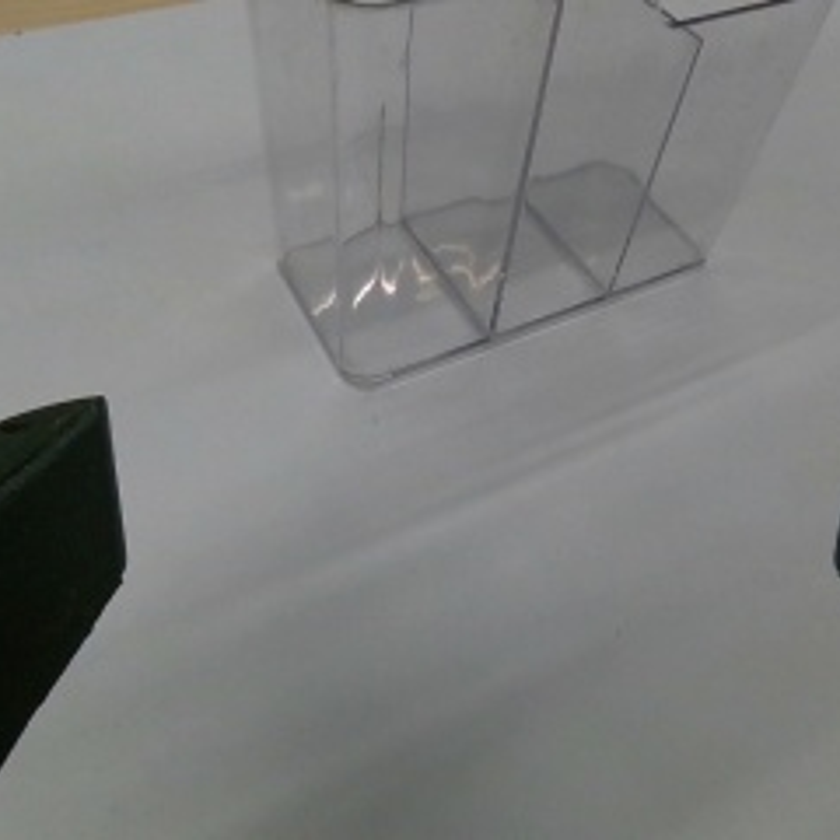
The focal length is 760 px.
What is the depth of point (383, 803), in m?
0.15
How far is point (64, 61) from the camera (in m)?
0.28
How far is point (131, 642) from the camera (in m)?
0.16
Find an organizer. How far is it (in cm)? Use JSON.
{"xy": [516, 141], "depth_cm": 16.8}
